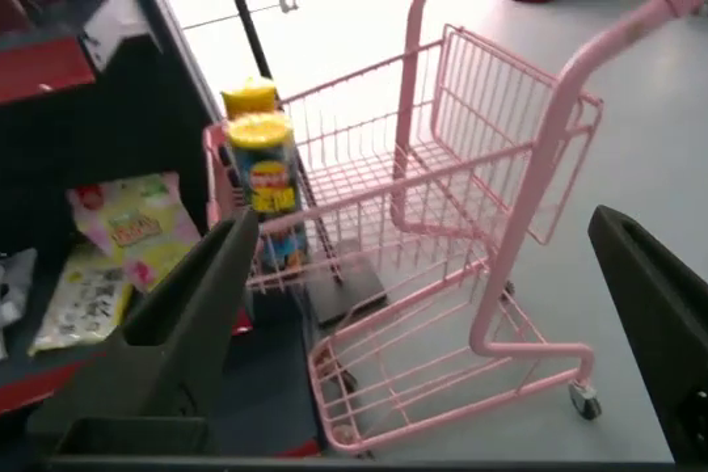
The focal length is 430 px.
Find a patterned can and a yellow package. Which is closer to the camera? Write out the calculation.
Patterned can: pixel (269, 177), depth: about 46.6 cm
Yellow package: pixel (248, 100), depth: about 53.2 cm
Depths: 46.6 < 53.2
Answer: patterned can
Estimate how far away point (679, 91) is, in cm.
198.0
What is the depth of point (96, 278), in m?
0.738
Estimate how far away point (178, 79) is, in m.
0.719
